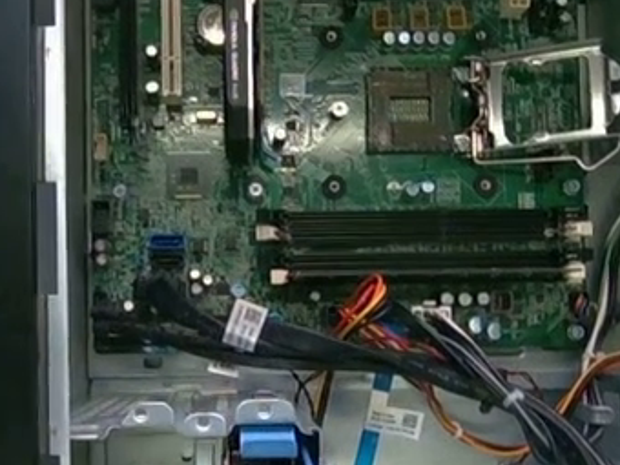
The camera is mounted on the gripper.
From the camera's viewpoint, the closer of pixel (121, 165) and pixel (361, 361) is pixel (361, 361).
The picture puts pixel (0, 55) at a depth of 19.5 centimetres.
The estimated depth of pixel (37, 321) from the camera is 18.9 centimetres.
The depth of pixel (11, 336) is 18.6 centimetres.
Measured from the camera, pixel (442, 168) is 37.2 centimetres away.
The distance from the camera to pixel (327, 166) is 36.5 centimetres.
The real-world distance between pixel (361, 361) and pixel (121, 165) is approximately 15.6 centimetres.
